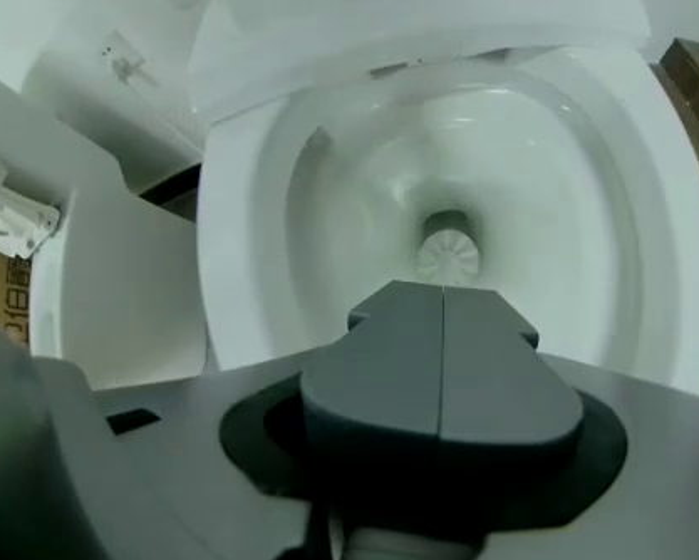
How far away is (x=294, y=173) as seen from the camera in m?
0.213

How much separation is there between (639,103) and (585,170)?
89mm

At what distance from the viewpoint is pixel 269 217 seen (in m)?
0.191

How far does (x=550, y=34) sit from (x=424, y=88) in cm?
13.6

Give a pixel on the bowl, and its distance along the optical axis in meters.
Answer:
(307, 202), 0.249 meters

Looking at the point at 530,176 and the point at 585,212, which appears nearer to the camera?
the point at 585,212

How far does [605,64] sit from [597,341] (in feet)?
0.805

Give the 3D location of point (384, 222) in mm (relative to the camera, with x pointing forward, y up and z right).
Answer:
(321, 74, 44)

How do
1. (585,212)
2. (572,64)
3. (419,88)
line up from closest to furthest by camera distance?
(572,64)
(585,212)
(419,88)

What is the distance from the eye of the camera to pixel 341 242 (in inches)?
11.42

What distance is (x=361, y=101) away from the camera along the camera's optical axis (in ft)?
0.723

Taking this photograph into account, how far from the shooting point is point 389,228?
32.7 cm

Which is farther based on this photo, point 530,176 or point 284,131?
point 530,176

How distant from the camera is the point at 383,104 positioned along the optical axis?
9.08 inches

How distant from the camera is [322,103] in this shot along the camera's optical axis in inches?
7.65

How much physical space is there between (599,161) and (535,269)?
0.453 ft

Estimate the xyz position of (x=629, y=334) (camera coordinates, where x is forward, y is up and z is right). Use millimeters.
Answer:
(121, -57, 202)

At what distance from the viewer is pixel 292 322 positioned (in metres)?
0.184
